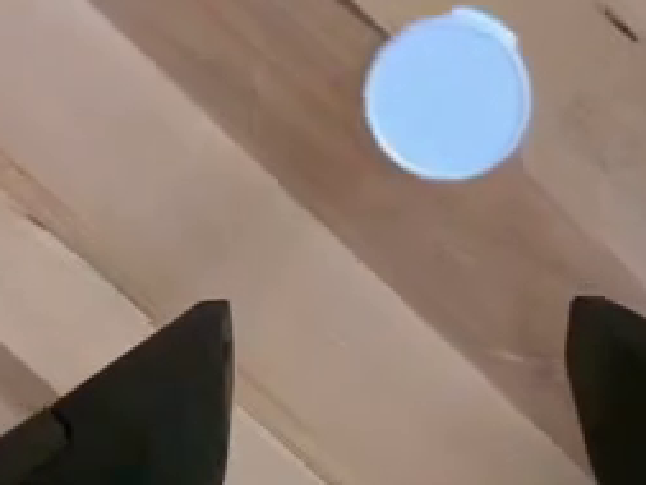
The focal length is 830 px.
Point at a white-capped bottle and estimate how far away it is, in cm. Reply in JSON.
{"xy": [448, 95], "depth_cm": 13.3}
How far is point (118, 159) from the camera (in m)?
0.21
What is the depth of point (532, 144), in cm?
19.5
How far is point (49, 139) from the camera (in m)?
0.21
